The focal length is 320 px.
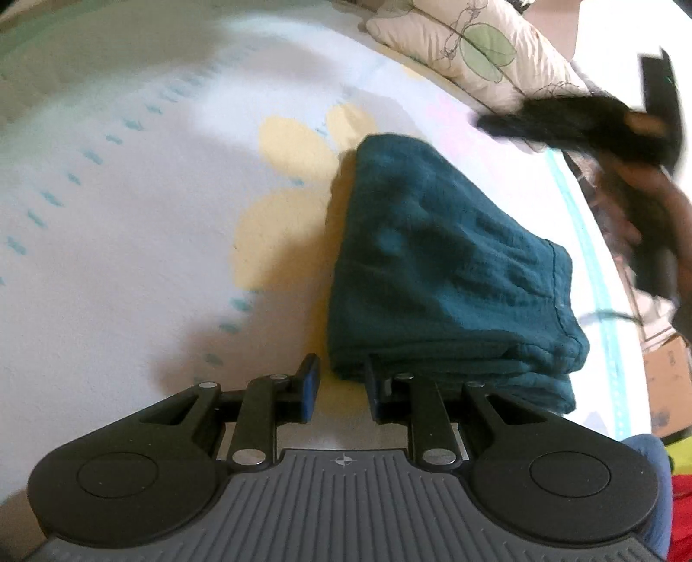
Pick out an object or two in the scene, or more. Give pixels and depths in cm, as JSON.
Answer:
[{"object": "flowered bed sheet", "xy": [130, 260], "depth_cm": 15.4}, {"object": "pants", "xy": [445, 268], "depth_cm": 20.0}]

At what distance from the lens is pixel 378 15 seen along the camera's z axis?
0.542 meters

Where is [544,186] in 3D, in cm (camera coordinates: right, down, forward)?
(40.1, -21.8, 56.8)

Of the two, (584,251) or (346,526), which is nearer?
(346,526)

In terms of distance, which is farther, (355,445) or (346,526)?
(355,445)

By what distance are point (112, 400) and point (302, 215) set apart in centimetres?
17.4

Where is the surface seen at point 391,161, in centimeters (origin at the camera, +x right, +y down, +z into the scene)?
(3.0, -10.1, 23.9)

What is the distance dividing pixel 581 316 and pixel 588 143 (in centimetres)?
31.8

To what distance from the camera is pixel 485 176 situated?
41.9 cm

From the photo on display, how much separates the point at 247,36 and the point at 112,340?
450 millimetres

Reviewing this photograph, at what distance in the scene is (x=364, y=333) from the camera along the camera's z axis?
0.173m

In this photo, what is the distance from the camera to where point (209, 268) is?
0.582ft

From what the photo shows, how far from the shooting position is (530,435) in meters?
0.062

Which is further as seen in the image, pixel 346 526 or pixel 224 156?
pixel 224 156

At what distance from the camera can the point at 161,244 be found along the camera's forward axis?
0.168 m

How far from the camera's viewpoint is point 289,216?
0.729 ft

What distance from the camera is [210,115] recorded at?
23.5 cm

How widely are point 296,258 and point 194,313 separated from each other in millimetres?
76
